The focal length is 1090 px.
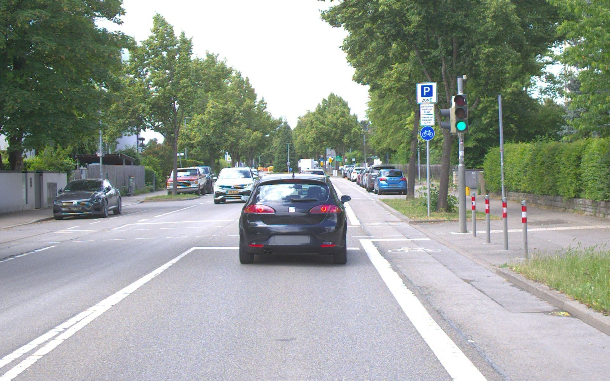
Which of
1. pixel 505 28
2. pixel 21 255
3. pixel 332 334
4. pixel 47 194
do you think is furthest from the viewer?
pixel 47 194

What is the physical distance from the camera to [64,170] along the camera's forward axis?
49921 millimetres

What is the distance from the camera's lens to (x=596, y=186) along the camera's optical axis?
96.4 feet

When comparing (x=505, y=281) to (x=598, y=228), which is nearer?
(x=505, y=281)

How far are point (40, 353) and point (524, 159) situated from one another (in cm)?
3344

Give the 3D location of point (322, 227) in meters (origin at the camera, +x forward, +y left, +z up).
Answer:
(16.39, -0.29, -0.62)

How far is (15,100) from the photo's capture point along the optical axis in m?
40.7

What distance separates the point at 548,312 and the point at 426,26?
66.4 ft

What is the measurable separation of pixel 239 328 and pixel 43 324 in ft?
6.55

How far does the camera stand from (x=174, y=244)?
74.1ft

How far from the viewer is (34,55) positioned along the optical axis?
4114 cm

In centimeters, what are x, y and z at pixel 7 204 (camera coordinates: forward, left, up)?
(4071, 1104, -65)

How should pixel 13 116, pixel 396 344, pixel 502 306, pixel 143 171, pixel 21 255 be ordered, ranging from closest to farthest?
pixel 396 344
pixel 502 306
pixel 21 255
pixel 13 116
pixel 143 171

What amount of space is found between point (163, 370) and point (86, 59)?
34553mm

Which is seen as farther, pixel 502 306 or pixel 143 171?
pixel 143 171

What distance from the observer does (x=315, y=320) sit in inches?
437

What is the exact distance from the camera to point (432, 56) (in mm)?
33505

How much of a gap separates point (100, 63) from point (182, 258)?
24.8 m

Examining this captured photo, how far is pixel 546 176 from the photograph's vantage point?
36.5 metres

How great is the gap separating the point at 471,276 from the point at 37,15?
2790cm

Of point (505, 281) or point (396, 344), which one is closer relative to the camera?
point (396, 344)

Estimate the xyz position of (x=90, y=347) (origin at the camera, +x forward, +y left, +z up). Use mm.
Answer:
(9466, 1852, -1393)

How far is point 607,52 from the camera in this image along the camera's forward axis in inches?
963
